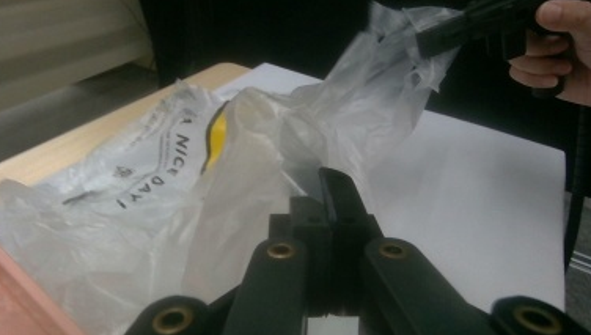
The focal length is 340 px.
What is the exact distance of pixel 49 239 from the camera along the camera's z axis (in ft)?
0.905

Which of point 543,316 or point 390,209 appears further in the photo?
point 390,209

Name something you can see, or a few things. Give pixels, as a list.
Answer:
- film [266,151]

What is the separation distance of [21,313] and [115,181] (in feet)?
0.479

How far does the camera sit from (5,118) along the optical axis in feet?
5.198

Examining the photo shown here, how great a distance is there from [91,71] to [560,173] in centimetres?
172.8

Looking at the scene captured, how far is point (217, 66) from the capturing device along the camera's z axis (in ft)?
2.222

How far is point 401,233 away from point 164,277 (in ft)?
0.735

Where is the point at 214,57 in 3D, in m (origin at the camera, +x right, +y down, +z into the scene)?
(-0.347, -0.469, 1.452)

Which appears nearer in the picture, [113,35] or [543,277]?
[543,277]

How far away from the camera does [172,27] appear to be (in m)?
1.464

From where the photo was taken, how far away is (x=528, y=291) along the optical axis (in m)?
0.298

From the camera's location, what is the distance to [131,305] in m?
0.252

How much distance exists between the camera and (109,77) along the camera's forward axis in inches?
78.57

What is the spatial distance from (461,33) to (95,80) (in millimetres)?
2156

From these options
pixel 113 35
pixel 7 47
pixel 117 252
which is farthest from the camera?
pixel 113 35

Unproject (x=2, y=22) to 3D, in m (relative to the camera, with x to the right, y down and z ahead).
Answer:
(-1.034, -0.510, 1.173)

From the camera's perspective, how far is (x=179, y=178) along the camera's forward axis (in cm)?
37.2
